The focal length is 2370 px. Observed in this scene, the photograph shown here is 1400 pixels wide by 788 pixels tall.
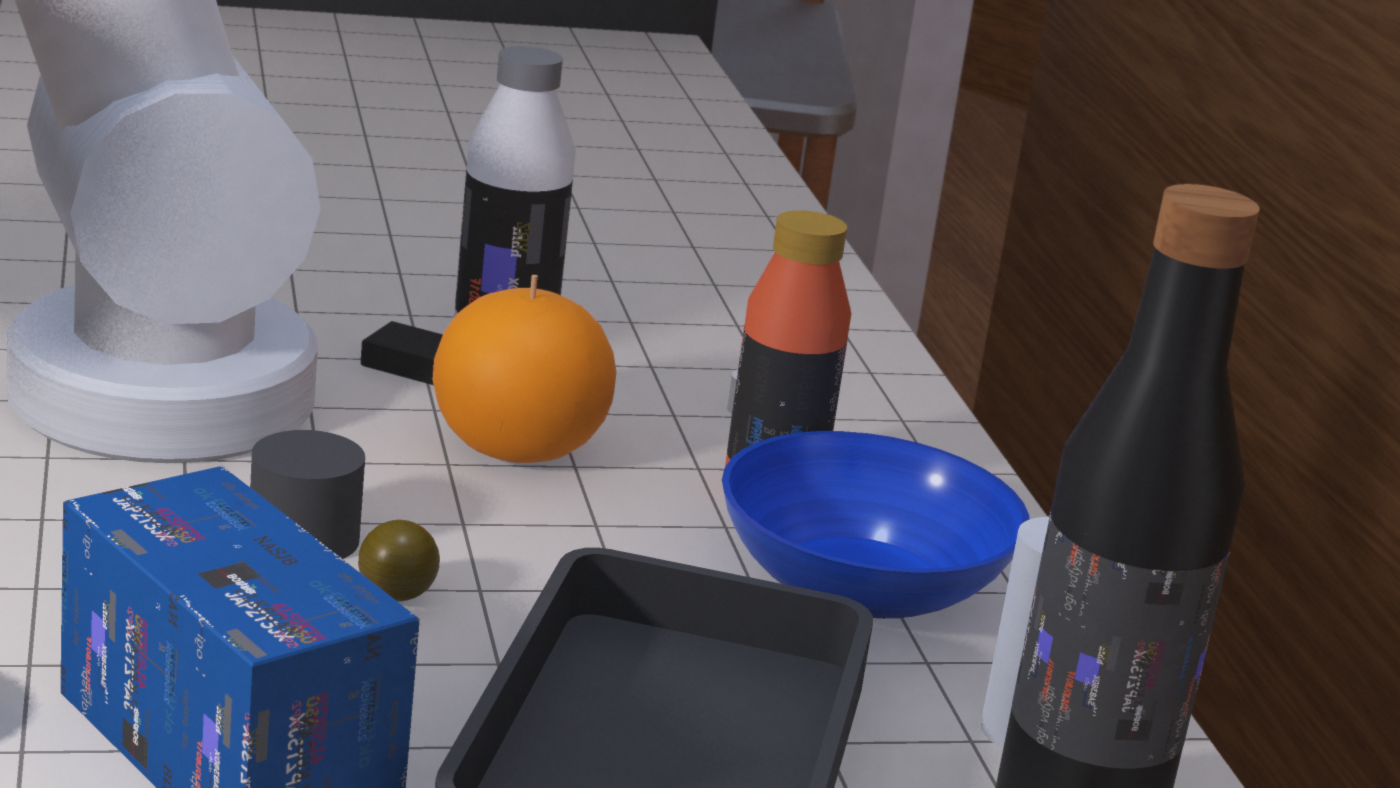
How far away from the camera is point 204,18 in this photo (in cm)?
96.7

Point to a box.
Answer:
(230, 642)

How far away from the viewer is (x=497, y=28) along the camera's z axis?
5.537ft

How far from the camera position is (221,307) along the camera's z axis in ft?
3.253

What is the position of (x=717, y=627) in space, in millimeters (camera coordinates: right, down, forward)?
(7, 90, 914)

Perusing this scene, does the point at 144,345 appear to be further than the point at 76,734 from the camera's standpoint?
Yes

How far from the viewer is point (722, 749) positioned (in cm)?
84.4

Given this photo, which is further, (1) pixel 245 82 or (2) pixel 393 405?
(2) pixel 393 405

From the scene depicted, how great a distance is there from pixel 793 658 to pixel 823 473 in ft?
0.415

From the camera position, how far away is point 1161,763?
2.625 ft

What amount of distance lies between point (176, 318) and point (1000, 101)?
3.078 m

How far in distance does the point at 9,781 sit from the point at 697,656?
259mm

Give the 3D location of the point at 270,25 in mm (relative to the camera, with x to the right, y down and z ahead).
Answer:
(-294, -252, 1626)

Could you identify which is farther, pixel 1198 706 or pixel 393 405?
pixel 1198 706

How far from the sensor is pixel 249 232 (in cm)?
98.2

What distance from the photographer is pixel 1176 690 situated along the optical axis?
0.788 metres

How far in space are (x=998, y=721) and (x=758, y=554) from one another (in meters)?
0.122

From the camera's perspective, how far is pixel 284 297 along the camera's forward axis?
118.6cm
